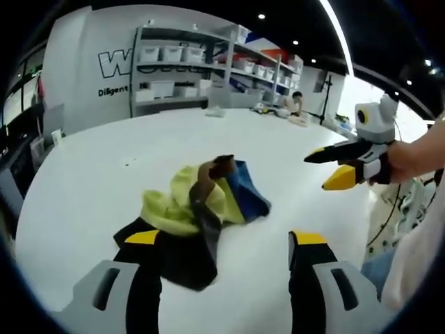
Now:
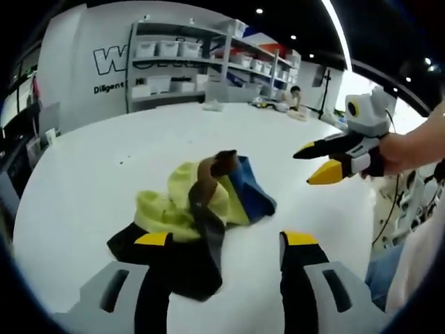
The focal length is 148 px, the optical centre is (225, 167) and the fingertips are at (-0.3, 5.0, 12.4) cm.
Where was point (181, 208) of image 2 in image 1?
[182, 205]
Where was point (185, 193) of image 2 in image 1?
[186, 192]
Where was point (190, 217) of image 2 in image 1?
[190, 213]
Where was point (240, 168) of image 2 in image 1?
[237, 172]
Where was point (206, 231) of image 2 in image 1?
[204, 226]
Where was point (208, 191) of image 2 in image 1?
[206, 191]
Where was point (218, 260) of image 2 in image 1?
[214, 253]
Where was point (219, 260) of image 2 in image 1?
[215, 254]
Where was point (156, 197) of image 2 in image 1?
[161, 196]
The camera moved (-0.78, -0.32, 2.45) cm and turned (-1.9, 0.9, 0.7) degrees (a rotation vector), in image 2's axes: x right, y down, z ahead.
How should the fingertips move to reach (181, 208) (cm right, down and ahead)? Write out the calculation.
Match in image 1: (182, 205)
Lens distortion: small
Without the rotation = (182, 205) rotated by (1.9, -0.9, -0.7) degrees = (180, 201)
Disparity in y = 201 - 208 = -7 px, too small to triangulate
Estimated depth ≈ 17.0 cm
Right of the camera ≈ -5.4 cm
Down from the camera ≈ 5.0 cm
From the fingertips = (right, down, depth) - fingertips = (-5.4, 5.0, 17.0) - (-0.3, 5.0, 12.4) = (-5.1, 0.0, 4.6) cm
Would closing now pinch that exact spot? no
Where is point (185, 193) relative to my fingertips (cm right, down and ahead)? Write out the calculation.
Match in image 1: (186, 192)
Lens distortion: small
Without the rotation = (186, 192) rotated by (1.9, -0.9, -0.7) degrees = (184, 188)
Disparity in y = 188 - 193 = -5 px, too small to triangulate
Estimated depth ≈ 19.9 cm
Right of the camera ≈ -5.6 cm
Down from the camera ≈ 3.6 cm
From the fingertips = (right, down, depth) - fingertips = (-5.6, 3.6, 19.9) - (-0.3, 5.0, 12.4) = (-5.3, -1.4, 7.5) cm
Would closing now pinch that exact spot? no
